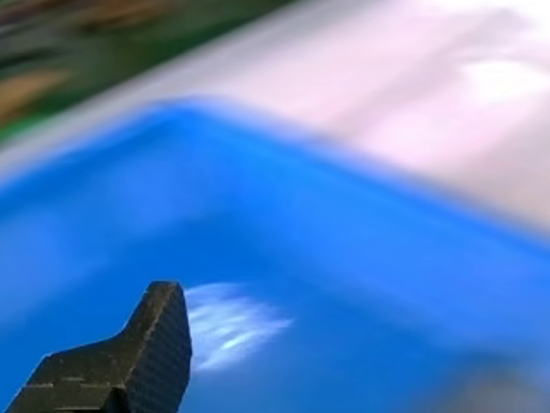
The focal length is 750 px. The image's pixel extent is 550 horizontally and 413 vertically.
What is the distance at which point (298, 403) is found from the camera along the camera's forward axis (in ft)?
1.33

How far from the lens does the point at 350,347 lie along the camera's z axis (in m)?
0.43

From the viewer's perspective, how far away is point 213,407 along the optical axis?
1.357ft

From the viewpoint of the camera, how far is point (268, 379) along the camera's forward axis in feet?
1.39

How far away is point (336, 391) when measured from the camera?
40.9 cm
